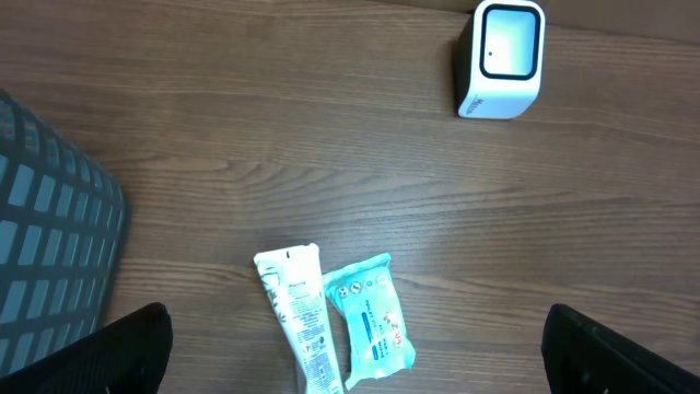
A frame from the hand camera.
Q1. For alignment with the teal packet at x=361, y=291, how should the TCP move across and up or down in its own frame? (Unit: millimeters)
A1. You'd move 10 millimeters to the right and 190 millimeters down.

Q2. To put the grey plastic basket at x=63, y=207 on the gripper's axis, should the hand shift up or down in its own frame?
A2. Move down.

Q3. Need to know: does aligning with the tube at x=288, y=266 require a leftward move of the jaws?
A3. Yep.

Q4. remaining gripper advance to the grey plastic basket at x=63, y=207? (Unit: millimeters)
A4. 164 millimeters.

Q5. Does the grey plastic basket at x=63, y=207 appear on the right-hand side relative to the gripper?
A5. Nope.

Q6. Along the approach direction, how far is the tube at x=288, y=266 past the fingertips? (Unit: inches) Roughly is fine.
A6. 9 inches.

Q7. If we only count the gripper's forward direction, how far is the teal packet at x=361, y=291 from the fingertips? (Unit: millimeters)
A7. 232 millimeters.

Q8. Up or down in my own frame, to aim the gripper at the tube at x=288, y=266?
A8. In the end effector's frame, pointing straight at the tube at x=288, y=266 requires the gripper to move down.

